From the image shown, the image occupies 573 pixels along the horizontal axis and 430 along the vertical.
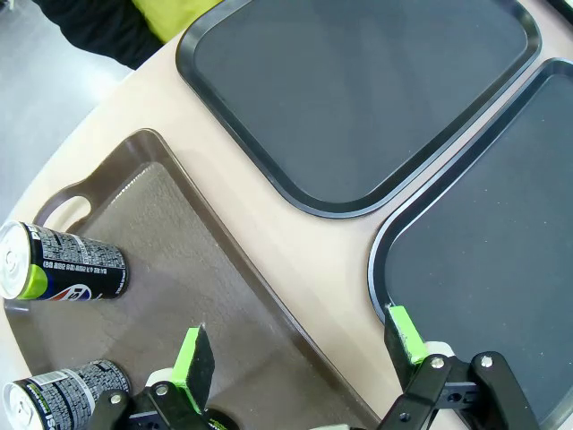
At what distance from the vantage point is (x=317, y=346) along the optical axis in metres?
0.227

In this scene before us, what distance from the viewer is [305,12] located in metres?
0.269

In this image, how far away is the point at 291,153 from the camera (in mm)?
253

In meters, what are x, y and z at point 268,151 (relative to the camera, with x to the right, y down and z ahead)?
(-0.020, -0.065, 0.256)

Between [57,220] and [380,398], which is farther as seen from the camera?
[57,220]

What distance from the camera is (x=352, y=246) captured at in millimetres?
242

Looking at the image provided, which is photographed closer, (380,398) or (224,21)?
(380,398)

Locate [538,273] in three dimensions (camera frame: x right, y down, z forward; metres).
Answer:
(0.209, 0.036, 0.219)

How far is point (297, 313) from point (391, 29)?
27.1 centimetres

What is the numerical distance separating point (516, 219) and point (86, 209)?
393 mm

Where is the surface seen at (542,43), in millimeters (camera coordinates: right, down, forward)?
(275, -208, 234)

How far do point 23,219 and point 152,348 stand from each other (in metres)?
0.231

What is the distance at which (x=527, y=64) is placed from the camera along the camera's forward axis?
0.236 meters

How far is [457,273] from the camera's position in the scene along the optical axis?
0.747 feet

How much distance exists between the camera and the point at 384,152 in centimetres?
24.4

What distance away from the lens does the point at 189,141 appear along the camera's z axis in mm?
268

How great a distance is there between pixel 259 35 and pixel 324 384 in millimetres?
314

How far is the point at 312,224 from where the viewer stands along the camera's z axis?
9.74 inches

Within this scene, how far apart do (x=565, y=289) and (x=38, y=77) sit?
2.055 metres

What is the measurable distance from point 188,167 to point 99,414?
223mm
